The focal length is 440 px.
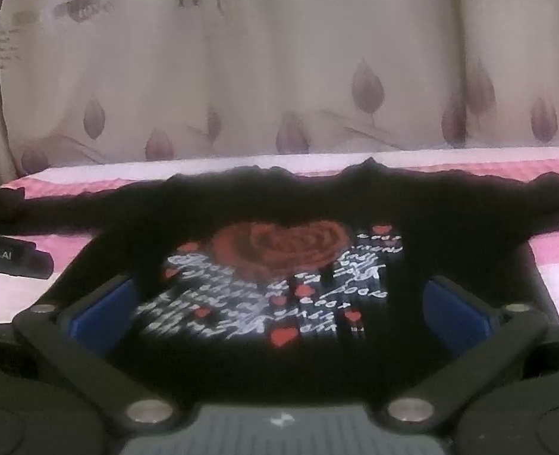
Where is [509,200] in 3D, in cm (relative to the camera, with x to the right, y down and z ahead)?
(27.0, -2.5, 47.4)

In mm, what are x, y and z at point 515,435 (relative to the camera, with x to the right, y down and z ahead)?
(31, 29, 49)

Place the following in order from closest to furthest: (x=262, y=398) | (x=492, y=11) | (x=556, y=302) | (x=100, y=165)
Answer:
(x=262, y=398)
(x=556, y=302)
(x=492, y=11)
(x=100, y=165)

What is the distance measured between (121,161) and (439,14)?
2.079 feet

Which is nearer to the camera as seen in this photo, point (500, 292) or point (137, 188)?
point (500, 292)

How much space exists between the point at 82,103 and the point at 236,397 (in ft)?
2.288

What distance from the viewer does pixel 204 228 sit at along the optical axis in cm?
51.2

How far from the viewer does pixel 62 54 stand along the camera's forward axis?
0.721 m

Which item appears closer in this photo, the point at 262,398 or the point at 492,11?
the point at 262,398

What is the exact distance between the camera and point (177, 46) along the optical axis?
69.9 cm

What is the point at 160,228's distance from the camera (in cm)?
52.1

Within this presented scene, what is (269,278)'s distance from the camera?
407 mm

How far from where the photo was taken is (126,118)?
30.68 inches

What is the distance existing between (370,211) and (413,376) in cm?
26.1

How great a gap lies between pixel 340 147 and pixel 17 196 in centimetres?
53.8

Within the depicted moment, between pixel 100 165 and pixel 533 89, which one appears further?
pixel 100 165

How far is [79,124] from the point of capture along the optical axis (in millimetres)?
796

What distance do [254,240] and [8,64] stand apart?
2.002ft

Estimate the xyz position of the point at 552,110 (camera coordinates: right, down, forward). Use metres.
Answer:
(0.468, -0.186, 0.637)

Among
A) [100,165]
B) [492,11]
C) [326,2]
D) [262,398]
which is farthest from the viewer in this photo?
[100,165]

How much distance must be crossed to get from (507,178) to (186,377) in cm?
46.8

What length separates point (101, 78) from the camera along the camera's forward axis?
0.746 m

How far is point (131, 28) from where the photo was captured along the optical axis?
69.5 centimetres
